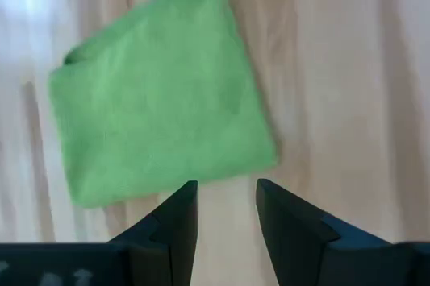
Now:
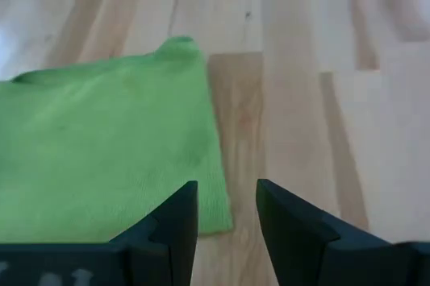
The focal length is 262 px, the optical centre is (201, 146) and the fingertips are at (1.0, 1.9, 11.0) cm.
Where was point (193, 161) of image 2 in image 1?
[232, 109]
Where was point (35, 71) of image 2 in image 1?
[75, 49]
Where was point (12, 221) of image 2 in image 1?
[118, 181]
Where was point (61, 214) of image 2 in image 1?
[147, 171]
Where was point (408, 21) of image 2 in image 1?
out of view
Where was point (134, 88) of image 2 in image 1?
[159, 41]
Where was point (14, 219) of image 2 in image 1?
[119, 179]
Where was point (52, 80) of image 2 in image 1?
[91, 52]
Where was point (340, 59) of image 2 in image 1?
out of view
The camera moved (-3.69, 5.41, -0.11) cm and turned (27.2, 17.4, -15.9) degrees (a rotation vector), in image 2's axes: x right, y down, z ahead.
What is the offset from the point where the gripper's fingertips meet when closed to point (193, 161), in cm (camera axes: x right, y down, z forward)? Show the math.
Match in image 1: (232, 109)
Lens distortion: small
With the camera's turn undone = (232, 109) rotated by (-27.2, -17.4, 15.9) degrees = (142, 236)
Shift in y = 236 - 161 = 75 px
Pixels from centre = 236 - 146 = 90 px
Depth = (focal length * move down - pixels from centre * move ahead) / shift = (262 * 5.41 - 90 * (-0.11)) / 75 = (1417.42 - (-9.9)) / 75 = 1427.32 / 75 = 19.0 cm
Right of the camera = (x - centre x) * depth / focal length = (193 - 201) * 19.0 / 262 = -0.6 cm
Down from the camera = (y - centre y) * depth / focal length = (161 - 146) * 19.0 / 262 = 1.1 cm
From the fingertips = (right, down, depth) - fingertips = (-0.6, 1.1, 19.0) - (1.0, 1.9, 11.0) = (-1.6, -0.8, 8.0) cm
If I closed now, would that point be between the fingertips? no
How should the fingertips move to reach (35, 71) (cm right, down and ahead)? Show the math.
Match in image 1: (75, 49)
Lens distortion: small
With the camera's turn undone = (75, 49) rotated by (-27.2, -17.4, 15.9) degrees = (-4, 126)
Shift in y = 126 - 71 = 55 px
Pixels from centre = 126 - 146 = -20 px
Depth = (focal length * move down - pixels from centre * move ahead) / shift = (262 * 5.41 - (-20) * (-0.11)) / 55 = (1417.42 - 2.2) / 55 = 1415.22 / 55 = 25.7 cm
Right of the camera ~ -16.4 cm
Down from the camera ~ -7.5 cm
From the fingertips = (right, down, depth) - fingertips = (-16.4, -7.5, 25.7) - (1.0, 1.9, 11.0) = (-17.4, -9.4, 14.7) cm
If I closed now, would that point be between the fingertips? no
